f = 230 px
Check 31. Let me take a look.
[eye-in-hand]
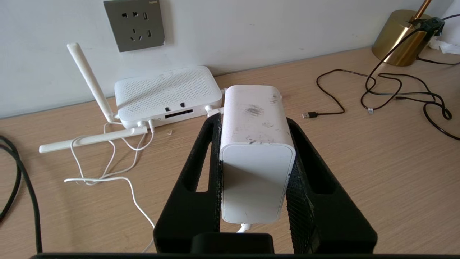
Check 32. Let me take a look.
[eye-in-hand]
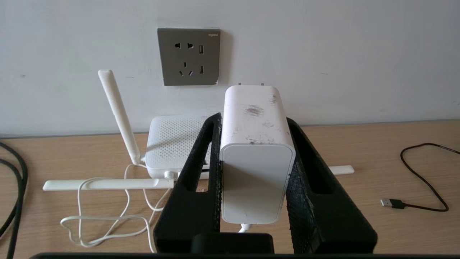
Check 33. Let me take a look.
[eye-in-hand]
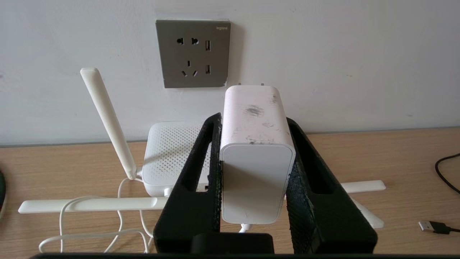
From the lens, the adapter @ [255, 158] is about 0.093 metres away.
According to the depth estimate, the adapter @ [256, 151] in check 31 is 0.091 metres from the camera.
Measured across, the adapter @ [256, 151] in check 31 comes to 0.030 metres.
